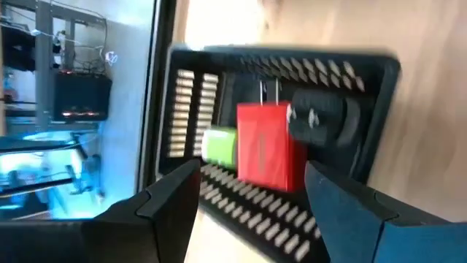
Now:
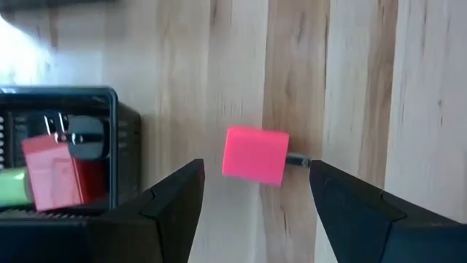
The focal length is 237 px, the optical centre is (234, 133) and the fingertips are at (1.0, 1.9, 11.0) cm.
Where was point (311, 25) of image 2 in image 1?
out of view
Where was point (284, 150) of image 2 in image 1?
out of view
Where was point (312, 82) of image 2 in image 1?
out of view
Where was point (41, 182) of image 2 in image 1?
[247, 151]
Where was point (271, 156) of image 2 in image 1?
out of view
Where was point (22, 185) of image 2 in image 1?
[229, 149]
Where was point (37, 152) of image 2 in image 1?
[250, 120]
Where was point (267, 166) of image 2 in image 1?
out of view
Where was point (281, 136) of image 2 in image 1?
out of view
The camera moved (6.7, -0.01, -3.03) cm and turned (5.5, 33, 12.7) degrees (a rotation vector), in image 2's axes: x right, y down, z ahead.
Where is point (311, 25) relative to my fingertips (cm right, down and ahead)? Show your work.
In image 1: out of view, so can't triangulate
Depth ≈ 17.0 cm
Right of the camera = (x - centre x) * depth / focal length = (311 - 234) * 17.0 / 237 = 5.5 cm
Down from the camera = (y - centre y) * depth / focal length = (25 - 133) * 17.0 / 237 = -7.7 cm
From the fingertips = (right, down, depth) - fingertips = (5.5, -7.7, 17.0) - (1.0, 1.9, 11.0) = (4.5, -9.6, 6.0) cm
If I closed now, would that point be between the fingertips? no
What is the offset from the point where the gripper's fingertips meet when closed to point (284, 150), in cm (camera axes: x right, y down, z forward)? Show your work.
In image 1: out of view, so can't triangulate
Depth ≈ 14.5 cm
Right of the camera = (x - centre x) * depth / focal length = (284 - 234) * 14.5 / 237 = 3.1 cm
Down from the camera = (y - centre y) * depth / focal length = (150 - 133) * 14.5 / 237 = 1.0 cm
From the fingertips = (right, down, depth) - fingertips = (3.1, 1.0, 14.5) - (1.0, 1.9, 11.0) = (2.1, -0.9, 3.5) cm
If I closed now, would that point be between the fingertips? no
